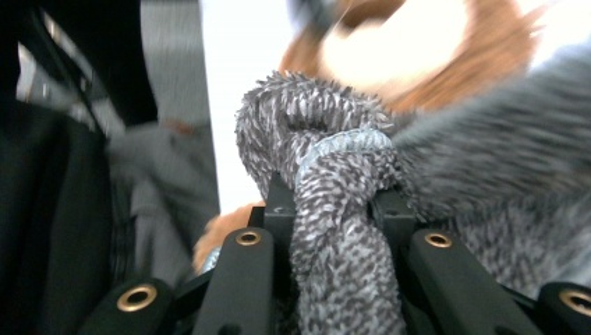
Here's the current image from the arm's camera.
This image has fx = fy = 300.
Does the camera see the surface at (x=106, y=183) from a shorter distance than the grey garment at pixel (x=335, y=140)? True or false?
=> false
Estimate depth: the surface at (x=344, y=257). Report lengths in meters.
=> 0.069 meters.
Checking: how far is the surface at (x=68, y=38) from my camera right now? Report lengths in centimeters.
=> The surface at (x=68, y=38) sits about 36.6 centimeters away.
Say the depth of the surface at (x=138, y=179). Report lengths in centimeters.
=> Looks like 28.3 centimeters.
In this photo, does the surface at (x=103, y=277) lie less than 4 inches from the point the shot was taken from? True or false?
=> false
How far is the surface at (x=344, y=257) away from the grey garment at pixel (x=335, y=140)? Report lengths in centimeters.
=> They're about 3.6 centimeters apart.
